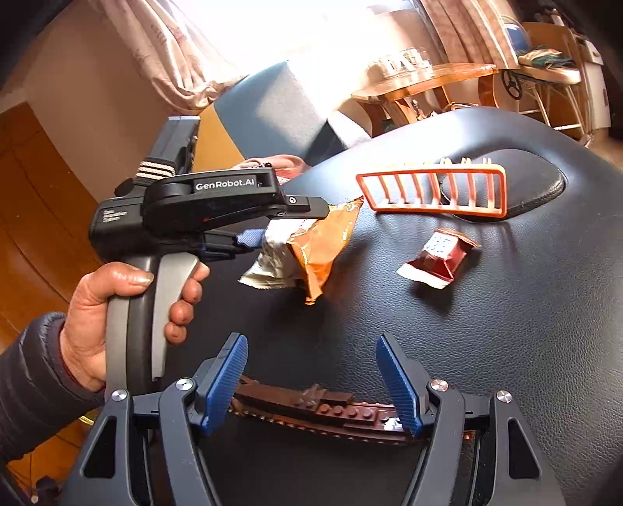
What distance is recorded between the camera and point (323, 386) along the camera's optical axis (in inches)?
5.87

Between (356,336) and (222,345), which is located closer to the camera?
(356,336)

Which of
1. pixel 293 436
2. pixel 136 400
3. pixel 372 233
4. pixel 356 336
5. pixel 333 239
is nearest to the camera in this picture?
pixel 136 400

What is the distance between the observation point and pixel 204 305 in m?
0.315

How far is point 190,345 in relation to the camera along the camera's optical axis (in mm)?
268

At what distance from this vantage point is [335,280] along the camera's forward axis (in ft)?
0.694

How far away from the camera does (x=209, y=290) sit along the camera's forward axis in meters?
0.335

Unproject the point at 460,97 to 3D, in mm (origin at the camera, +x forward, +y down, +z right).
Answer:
(841, -951, 815)

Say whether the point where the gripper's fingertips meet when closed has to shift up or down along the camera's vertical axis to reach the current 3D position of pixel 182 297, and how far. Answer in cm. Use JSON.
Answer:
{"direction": "up", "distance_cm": 2.0}

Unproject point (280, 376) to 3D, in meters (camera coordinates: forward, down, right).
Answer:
(0.172, 0.080, -0.023)

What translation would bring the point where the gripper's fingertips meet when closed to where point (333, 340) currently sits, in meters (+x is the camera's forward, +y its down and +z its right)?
(0.041, 0.013, 0.015)

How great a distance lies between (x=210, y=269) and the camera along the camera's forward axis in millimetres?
384

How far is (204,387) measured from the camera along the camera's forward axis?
0.234ft

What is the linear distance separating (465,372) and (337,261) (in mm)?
151

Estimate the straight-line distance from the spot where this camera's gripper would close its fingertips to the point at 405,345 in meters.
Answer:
0.060

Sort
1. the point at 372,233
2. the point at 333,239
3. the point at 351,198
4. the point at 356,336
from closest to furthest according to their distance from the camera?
the point at 356,336 < the point at 333,239 < the point at 372,233 < the point at 351,198

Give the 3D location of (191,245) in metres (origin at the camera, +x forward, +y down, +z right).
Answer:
(0.155, -0.020, -0.085)

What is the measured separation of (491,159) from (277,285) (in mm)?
278

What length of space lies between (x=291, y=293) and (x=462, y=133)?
0.339m

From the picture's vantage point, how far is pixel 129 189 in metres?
1.138

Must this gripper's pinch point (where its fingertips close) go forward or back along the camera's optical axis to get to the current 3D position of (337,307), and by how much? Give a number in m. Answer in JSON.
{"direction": "forward", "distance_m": 0.061}

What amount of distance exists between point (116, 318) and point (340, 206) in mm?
202

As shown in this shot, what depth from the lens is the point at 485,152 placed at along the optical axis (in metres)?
0.209

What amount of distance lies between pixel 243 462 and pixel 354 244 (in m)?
0.215

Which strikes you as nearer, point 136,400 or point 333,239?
point 136,400

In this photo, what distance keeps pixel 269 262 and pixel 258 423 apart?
0.132 meters

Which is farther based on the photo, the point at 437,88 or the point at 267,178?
the point at 437,88
